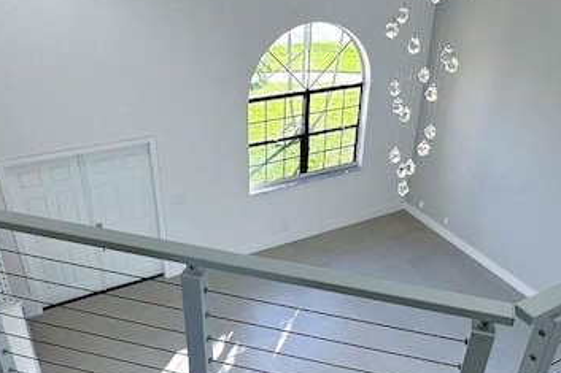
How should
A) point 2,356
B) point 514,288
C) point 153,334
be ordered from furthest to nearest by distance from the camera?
1. point 514,288
2. point 153,334
3. point 2,356

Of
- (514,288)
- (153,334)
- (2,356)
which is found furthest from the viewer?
(514,288)

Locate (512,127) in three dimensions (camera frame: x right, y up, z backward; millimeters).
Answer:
(2304, 583, -5166)

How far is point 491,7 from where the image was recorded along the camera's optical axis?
515 cm

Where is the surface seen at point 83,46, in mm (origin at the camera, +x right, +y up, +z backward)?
(-1707, 1203, -4076)

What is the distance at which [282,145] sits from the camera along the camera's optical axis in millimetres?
5721

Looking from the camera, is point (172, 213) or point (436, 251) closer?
point (172, 213)

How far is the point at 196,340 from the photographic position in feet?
3.99

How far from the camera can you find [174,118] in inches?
186

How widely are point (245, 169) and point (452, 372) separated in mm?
2803

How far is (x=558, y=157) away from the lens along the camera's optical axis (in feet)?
15.6

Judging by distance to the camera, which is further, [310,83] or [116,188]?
[310,83]

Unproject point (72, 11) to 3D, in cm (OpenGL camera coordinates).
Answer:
(-174, 146, -394)

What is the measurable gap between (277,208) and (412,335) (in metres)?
2.05

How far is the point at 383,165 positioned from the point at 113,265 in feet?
11.7

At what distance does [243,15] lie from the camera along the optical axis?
15.5ft

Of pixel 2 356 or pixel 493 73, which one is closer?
pixel 2 356

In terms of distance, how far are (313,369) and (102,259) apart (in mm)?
2486

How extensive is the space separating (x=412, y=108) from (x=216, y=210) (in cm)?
275

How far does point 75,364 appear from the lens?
167 inches

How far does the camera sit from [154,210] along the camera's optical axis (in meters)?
5.00

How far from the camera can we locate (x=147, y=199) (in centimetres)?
493

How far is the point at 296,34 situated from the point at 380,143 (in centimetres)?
182
